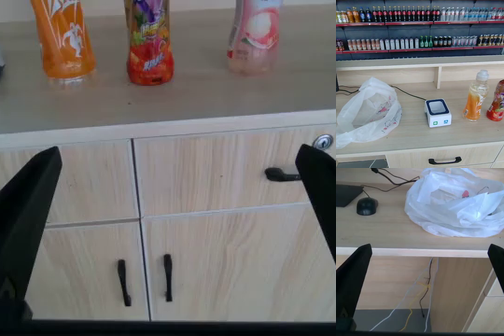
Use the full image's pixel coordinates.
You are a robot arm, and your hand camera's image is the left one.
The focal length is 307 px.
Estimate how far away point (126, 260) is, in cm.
49.3
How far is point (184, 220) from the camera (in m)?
0.45
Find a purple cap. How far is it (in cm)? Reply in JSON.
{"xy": [148, 45], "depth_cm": 35.9}
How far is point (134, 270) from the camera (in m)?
0.51
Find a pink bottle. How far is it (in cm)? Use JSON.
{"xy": [257, 39], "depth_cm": 38.0}
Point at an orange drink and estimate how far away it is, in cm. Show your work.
Location: (64, 42)
Edge pixels: (40, 44), (88, 34)
Apparent size = √((88 − 40)² + (44 − 34)²) = 49 px
Physical size ≈ 5.8 cm
Depth = focal length × physical size ÷ apparent size = 307 × 5.8 ÷ 49 = 36.3 cm
